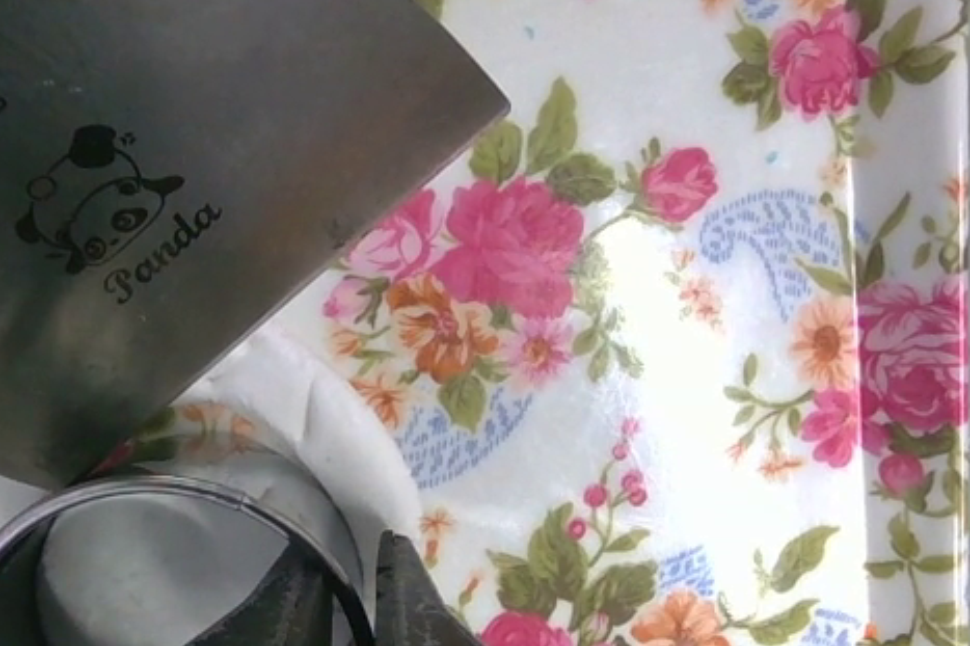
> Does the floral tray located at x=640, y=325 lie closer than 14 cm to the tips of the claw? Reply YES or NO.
YES
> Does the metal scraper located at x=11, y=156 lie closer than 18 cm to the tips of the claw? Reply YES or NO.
YES
